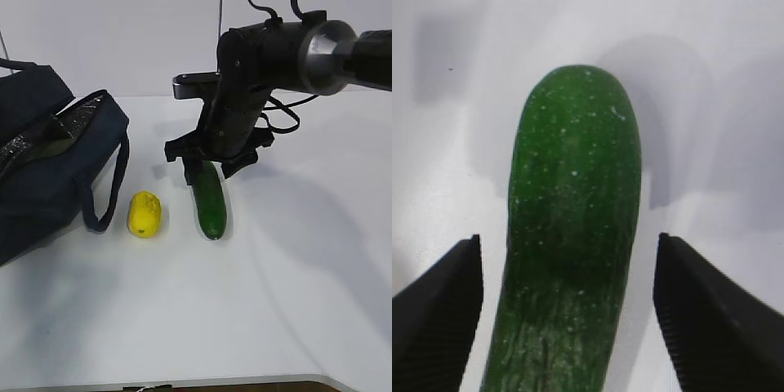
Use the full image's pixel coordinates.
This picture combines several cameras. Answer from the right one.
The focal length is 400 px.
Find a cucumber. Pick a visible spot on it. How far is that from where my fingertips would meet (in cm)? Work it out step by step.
Where the fingertips would meet: pixel (566, 265), depth ≈ 12.1 cm
Cucumber: pixel (572, 237), depth ≈ 11.8 cm
Ahead = object depth − fingertip depth = 11.8 − 12.1 = -0.3 cm
Right of the fingertips ≈ 0.2 cm
Down from the fingertips ≈ -0.9 cm
Total distance = √(ahead² + right² + down²) = √((-0.3)² + 0.2² + (-0.9)²) = 1.0 cm
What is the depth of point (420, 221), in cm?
16.2
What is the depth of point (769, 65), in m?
0.151
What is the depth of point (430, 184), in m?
0.162
